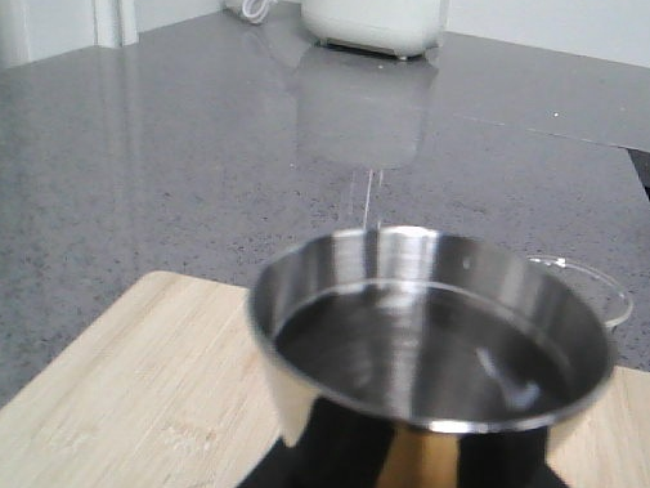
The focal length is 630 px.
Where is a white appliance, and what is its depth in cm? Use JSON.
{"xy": [376, 18], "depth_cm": 88.6}
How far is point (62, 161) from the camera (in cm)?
46.2
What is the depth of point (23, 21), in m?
0.64
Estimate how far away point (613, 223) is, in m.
0.52
